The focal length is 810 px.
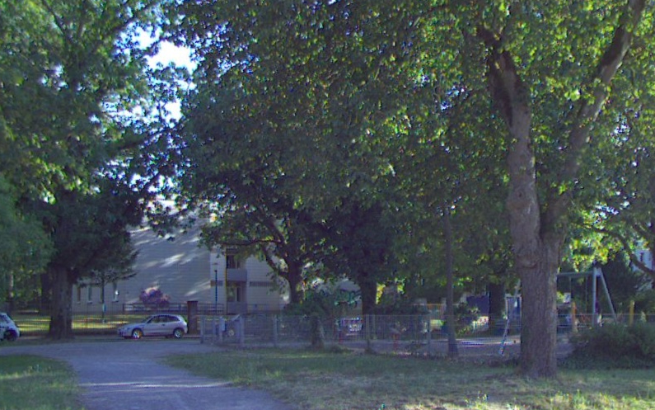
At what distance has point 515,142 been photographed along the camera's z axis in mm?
13277

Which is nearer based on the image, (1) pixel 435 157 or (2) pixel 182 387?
(2) pixel 182 387

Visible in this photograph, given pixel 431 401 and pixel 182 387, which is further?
pixel 182 387

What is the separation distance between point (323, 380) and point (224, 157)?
3775 millimetres

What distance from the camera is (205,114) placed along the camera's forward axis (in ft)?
43.1

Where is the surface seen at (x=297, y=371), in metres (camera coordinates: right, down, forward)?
(-0.54, 2.81, 14.09)

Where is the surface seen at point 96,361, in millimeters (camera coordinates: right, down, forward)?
(-5019, 3246, 17116)

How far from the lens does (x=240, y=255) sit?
222 feet

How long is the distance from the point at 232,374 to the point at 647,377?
23.1 feet

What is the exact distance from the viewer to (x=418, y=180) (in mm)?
16631

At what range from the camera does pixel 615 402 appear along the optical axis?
11.7m

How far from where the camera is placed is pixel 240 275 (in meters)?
73.8

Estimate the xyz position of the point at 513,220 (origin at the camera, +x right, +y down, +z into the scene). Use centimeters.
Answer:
(302, 26, 1348)

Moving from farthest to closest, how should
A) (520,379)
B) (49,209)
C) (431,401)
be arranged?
1. (49,209)
2. (520,379)
3. (431,401)

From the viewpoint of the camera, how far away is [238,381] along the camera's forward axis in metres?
13.0

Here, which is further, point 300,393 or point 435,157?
point 435,157

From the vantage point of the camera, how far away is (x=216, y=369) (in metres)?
15.3

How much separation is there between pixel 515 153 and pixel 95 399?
24.4ft

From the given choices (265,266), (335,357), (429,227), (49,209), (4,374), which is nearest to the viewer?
(4,374)

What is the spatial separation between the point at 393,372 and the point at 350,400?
9.17 ft

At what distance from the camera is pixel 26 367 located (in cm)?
1533

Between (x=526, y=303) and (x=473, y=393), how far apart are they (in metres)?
2.77

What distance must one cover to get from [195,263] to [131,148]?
3630 cm
